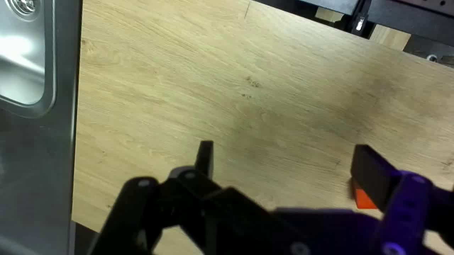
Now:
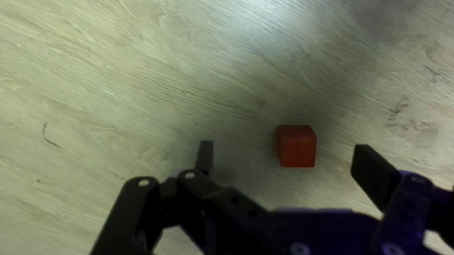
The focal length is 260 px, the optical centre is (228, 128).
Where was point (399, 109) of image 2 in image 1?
[451, 162]
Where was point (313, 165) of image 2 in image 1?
hidden
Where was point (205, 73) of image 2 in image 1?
[295, 145]
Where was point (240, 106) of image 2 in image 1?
[321, 164]
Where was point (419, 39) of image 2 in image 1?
out of view
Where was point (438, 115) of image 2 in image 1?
out of view
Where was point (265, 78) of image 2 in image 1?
[339, 146]
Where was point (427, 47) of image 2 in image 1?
out of view
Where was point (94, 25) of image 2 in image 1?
[220, 122]
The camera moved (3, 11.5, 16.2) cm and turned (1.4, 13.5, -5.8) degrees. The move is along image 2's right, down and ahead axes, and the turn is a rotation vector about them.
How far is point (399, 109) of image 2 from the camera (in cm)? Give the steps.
Same point in image 1: (451, 162)
Lens distortion: small
Without the rotation = (451, 162) rotated by (-1.4, -13.5, 5.8) degrees = (358, 179)
Parallax in y = 179 - 109 = 70 px
Pixels from centre = 179 - 128 = 51 px
Depth = (focal length · move down - pixels from centre · move ahead) / parallax = (260 · 11.5 - 51 · 16.2) / 70 = (2990 - 826.2) / 70 = 2163.8 / 70 = 30.9 cm
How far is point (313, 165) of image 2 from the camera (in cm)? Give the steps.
Same point in image 1: hidden, so can't triangulate
Depth by eye ≈ 29.4 cm
